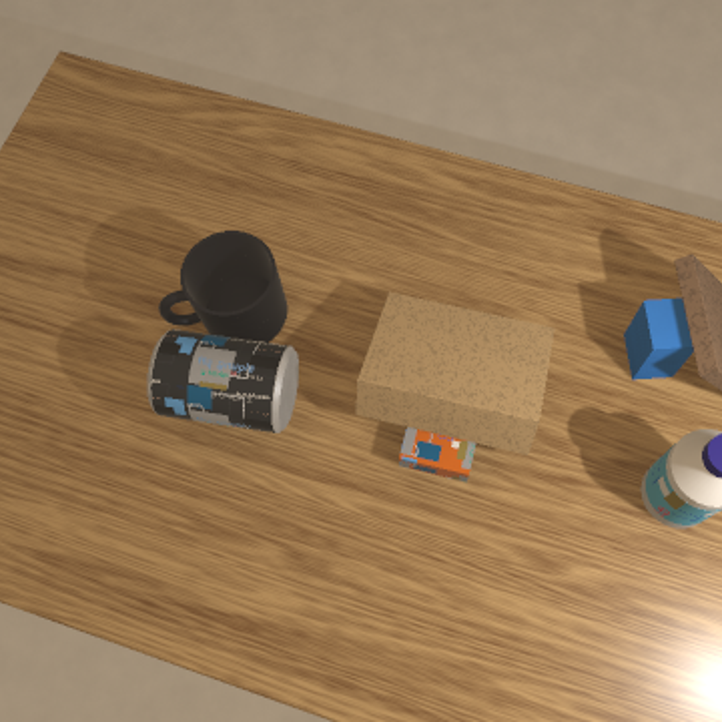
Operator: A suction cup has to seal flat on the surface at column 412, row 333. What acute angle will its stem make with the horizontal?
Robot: Approx. 71 deg.
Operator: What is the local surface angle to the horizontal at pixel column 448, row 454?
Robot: Approx. 0 deg.
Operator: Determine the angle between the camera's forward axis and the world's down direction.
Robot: Approx. 22 deg.
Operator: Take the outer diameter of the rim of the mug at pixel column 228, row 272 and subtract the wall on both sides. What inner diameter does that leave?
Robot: Approx. 7.4 cm.
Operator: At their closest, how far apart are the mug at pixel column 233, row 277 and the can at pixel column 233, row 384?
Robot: Approx. 0.5 cm.
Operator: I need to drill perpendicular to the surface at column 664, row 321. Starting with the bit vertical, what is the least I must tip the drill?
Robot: Approx. 0 deg.
